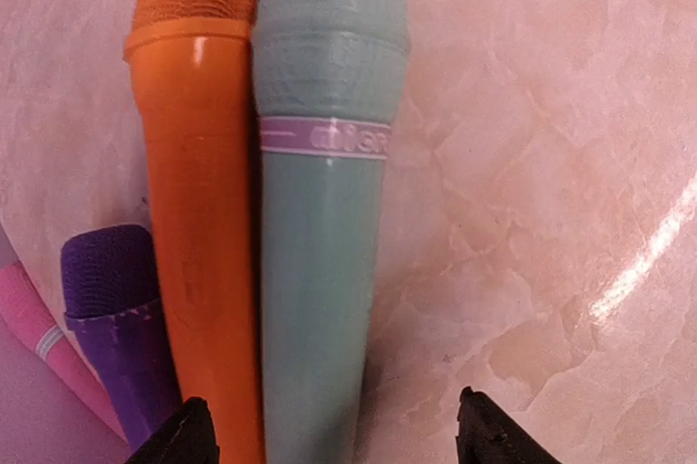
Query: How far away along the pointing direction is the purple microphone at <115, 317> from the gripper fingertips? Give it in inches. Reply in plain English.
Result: Approx. 1.5 in.
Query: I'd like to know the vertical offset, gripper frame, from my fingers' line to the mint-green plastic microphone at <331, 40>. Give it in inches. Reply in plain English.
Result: Moving 3.3 in up aligns it.
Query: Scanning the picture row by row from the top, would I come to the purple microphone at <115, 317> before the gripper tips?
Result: Yes.
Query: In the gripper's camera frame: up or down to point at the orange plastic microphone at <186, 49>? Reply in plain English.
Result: That's a move up.
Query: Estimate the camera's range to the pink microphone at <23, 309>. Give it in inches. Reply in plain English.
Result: Close to 8.3 in.
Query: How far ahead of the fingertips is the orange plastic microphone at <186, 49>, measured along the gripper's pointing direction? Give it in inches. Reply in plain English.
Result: About 2.0 in along the axis.
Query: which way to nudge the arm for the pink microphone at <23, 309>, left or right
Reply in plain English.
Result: Going by the photo, left.
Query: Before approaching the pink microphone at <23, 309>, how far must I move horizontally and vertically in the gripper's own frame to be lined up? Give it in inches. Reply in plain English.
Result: Move 8.1 in left and 2.5 in down.
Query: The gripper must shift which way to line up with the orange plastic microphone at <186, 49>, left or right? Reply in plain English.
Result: Looks like left.
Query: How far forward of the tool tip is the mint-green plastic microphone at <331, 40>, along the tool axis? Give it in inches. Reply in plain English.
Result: I'd say 1.4 in.
